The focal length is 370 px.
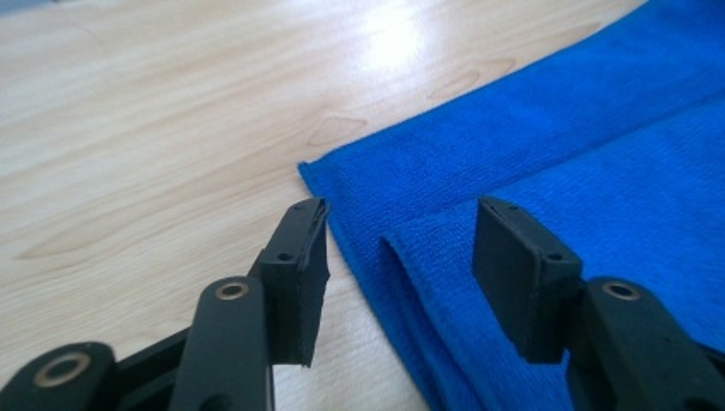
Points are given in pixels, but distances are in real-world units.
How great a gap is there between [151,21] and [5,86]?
84 mm

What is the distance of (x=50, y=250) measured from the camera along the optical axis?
14.9 cm

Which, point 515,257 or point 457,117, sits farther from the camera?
point 457,117

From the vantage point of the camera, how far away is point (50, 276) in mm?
143

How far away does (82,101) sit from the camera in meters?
0.192

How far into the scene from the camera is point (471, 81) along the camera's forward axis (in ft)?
0.667

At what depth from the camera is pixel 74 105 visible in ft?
0.625

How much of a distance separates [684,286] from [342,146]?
0.457 feet

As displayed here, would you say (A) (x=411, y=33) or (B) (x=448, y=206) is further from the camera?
(A) (x=411, y=33)

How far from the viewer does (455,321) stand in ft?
0.374

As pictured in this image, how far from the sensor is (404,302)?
0.451 feet

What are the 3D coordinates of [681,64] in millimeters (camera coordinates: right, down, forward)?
(176, -78, 204)

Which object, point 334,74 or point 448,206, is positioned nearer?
point 448,206

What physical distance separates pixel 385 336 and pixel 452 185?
7.2cm

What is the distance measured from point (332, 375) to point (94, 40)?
234 millimetres

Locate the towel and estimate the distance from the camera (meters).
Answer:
(556, 172), 0.151 meters

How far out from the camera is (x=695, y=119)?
0.551 feet

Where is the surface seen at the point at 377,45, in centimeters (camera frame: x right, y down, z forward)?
(0.8, -9.4, 21.9)
